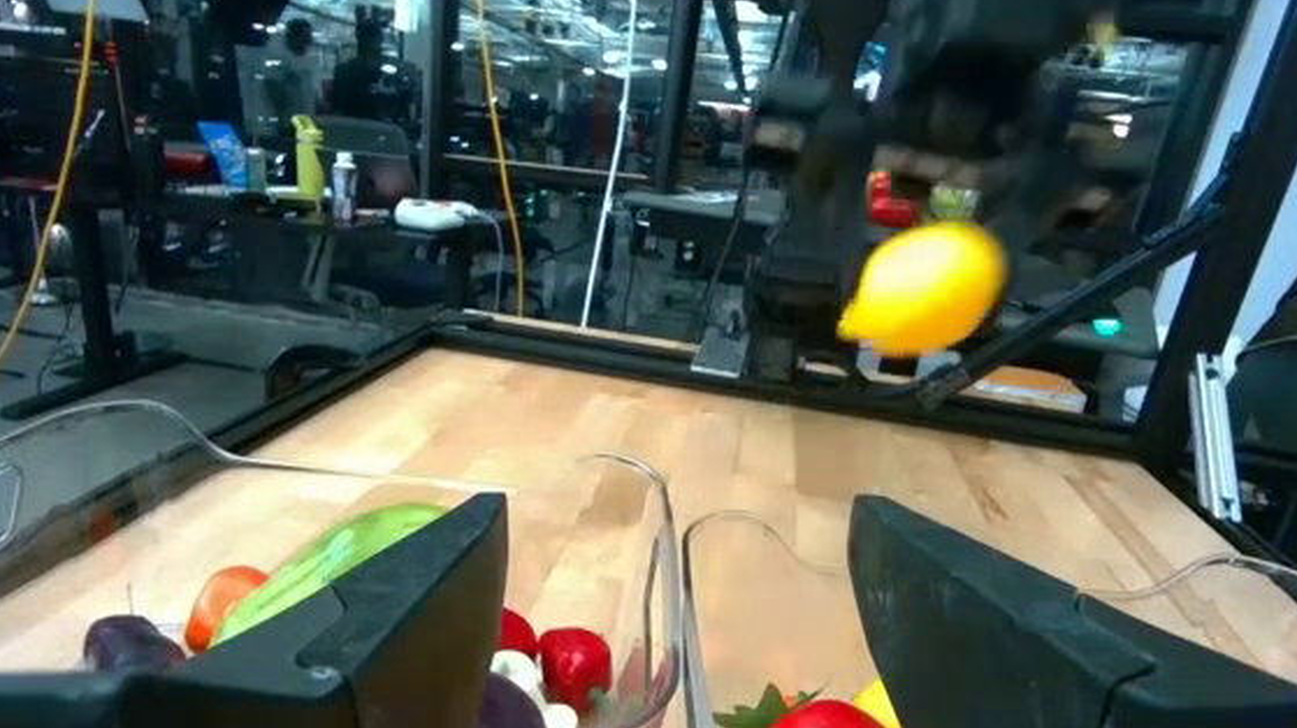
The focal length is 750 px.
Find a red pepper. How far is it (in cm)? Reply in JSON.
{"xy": [574, 650], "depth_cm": 32.1}
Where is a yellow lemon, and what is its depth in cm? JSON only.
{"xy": [929, 288], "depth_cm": 34.1}
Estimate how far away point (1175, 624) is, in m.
0.43
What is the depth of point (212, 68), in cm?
286.4
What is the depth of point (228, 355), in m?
3.25
